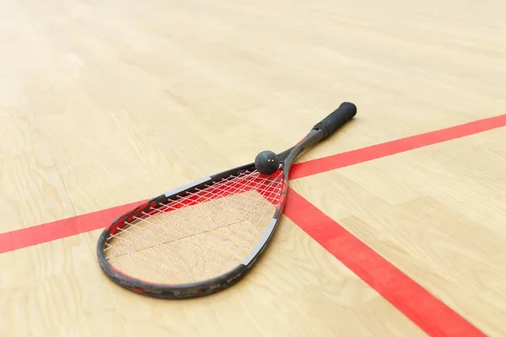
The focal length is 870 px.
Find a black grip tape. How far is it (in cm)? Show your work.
Location: (336, 119)
Edges: (313, 129), (354, 104)
Size in the image = √((354 - 313)² + (129 - 104)²) = 48 px
Actual size ≈ 10.4 cm
Depth = focal length · actual size / size in the image = 870 · 10.4 / 48 = 188.5 cm
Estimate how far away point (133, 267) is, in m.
1.387
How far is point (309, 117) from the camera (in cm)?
201.6
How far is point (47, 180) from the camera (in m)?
1.705
